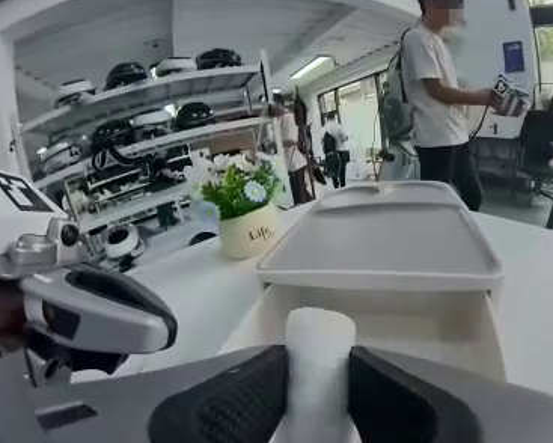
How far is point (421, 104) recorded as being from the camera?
882mm

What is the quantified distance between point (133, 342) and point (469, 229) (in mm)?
273

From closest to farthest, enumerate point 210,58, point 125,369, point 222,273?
1. point 125,369
2. point 222,273
3. point 210,58

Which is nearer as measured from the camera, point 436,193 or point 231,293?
point 436,193

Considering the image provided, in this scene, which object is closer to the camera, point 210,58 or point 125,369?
point 125,369

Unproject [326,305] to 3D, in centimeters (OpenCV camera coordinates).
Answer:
(4.3, 7.6, 19.3)

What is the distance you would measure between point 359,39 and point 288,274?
15.723ft

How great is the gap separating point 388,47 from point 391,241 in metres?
5.234

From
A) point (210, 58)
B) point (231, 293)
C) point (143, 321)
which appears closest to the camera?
point (143, 321)

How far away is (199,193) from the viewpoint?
0.349m

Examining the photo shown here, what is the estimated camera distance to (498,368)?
71 millimetres

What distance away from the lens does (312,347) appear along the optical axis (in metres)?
0.090

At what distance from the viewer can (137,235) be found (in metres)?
1.749

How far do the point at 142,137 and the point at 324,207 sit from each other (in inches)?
69.42

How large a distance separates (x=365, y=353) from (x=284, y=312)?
0.118 metres

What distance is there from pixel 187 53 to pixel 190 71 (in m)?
2.082

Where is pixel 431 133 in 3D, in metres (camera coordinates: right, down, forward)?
(0.723, -0.440, 0.897)

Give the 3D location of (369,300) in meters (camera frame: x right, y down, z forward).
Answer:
(0.078, 0.068, 0.175)

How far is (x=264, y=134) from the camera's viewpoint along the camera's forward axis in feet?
6.572

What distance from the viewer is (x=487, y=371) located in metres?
0.083

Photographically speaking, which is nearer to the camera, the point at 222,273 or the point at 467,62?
the point at 222,273

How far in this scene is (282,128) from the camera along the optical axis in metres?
2.109

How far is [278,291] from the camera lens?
18.6 cm
